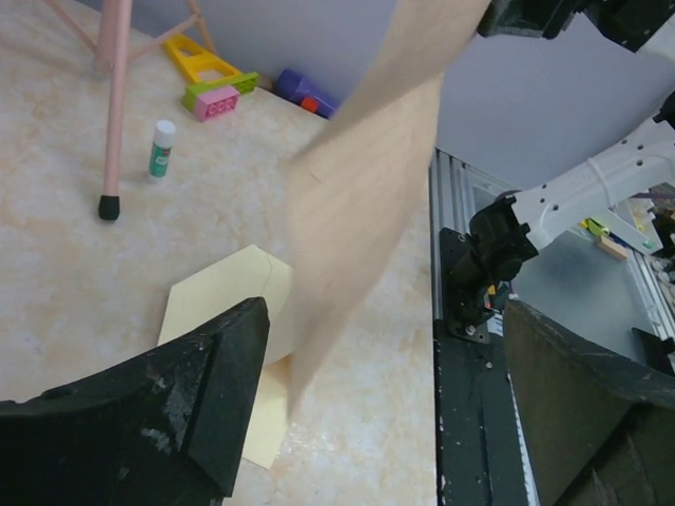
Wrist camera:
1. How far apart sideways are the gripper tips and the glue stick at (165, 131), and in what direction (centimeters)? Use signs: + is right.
-23.0
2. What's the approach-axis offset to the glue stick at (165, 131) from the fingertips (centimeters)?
32.6
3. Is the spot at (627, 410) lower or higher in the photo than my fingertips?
Lower
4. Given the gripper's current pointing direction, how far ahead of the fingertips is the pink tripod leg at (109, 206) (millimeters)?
255
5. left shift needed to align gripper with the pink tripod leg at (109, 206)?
Yes
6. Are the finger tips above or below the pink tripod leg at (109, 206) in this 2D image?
Below
